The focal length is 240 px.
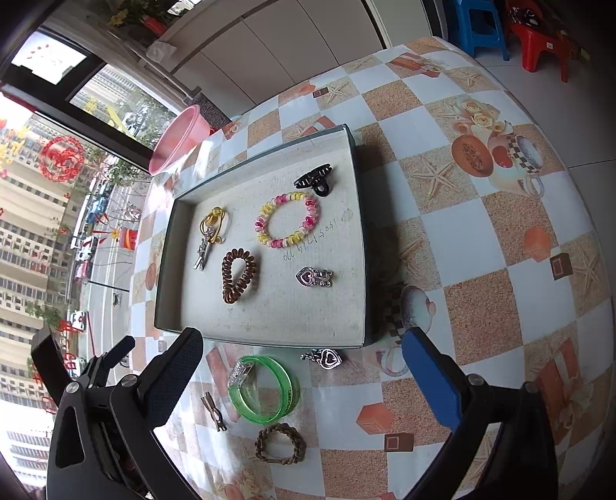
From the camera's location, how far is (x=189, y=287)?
0.313 meters

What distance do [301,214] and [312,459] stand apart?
0.835ft

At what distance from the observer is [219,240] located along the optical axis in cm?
29.5

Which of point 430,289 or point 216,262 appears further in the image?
point 216,262

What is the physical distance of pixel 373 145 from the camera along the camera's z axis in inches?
9.00

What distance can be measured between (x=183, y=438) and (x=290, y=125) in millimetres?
503

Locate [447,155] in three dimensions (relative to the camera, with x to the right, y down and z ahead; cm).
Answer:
(14.4, -10.6, 18.3)

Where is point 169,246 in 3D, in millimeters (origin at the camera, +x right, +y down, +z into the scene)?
(-206, -25, 328)

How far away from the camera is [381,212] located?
207 mm

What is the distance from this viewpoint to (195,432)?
24.9 centimetres

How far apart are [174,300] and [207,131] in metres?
0.903

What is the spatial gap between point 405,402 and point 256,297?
0.179 meters

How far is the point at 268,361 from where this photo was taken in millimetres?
212

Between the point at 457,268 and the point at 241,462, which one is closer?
the point at 457,268

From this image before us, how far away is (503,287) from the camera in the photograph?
0.451 feet

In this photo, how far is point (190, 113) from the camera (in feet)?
2.934

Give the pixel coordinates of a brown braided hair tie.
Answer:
[279, 444]

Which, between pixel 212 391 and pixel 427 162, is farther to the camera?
pixel 212 391

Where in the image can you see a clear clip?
(241, 375)
